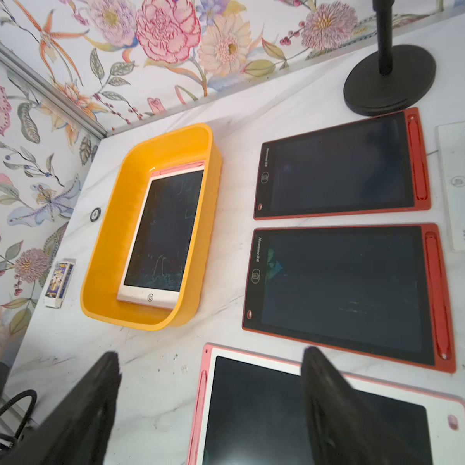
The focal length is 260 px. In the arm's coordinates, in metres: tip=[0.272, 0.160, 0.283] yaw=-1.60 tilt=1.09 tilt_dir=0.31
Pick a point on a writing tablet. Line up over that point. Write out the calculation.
Writing tablet: pixel (250, 412)
Spot straight below the gripper: (335, 382)
Error right in the image: about -0.106 m
Error up in the image: about -0.031 m
Image right, in the arm's axes = (cos(yaw), sin(yaw)) = (cos(-1.60), sin(-1.60)) = (-0.029, -1.000)
Image up, in the arm's axes = (-sin(yaw), cos(yaw)) = (1.000, -0.029)
Move = error right * image right + error up * image up = -0.106 * (-0.029, -1.000) + (-0.031) * (1.000, -0.029) = (-0.028, 0.107) m
Target = tip + move = (0.272, 0.160) + (-0.028, 0.107) = (0.244, 0.267) m
Length of the move = sqrt((-0.028)^2 + 0.107^2) = 0.111 m
Lined up before the move (within 0.02 m)? 0.111 >= 0.02, so no
